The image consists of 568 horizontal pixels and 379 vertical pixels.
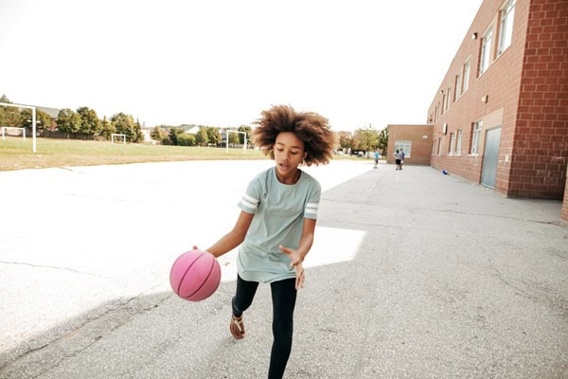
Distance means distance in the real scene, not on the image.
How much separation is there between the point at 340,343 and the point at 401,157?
28.6m

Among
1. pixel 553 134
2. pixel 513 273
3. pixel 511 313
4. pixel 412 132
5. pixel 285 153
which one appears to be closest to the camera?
pixel 285 153

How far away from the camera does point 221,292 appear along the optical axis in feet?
11.2

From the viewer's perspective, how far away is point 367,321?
2916mm

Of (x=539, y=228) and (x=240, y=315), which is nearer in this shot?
(x=240, y=315)

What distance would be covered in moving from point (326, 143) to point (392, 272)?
7.68 feet

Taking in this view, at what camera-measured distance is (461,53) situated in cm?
2384

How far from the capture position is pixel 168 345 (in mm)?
2447

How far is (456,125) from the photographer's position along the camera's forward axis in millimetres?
22938

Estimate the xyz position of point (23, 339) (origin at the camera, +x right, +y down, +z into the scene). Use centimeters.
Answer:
(-180, 104, 243)

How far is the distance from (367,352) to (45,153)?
25080 millimetres

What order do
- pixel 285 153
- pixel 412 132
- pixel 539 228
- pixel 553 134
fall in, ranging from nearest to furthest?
pixel 285 153, pixel 539 228, pixel 553 134, pixel 412 132

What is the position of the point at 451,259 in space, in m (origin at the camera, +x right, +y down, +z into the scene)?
(2.25, 0.94, 4.73)

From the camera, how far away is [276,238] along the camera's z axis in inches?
86.8

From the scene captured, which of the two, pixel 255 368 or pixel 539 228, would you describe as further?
pixel 539 228

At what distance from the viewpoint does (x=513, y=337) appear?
8.99 ft

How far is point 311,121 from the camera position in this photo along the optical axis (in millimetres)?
2344

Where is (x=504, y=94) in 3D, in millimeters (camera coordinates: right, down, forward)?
(7867, -3401, 12562)

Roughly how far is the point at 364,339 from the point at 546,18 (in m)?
12.3

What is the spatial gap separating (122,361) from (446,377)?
2.07 meters

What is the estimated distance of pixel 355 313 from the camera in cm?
306

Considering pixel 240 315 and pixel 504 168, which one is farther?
pixel 504 168

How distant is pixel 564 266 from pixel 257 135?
450cm
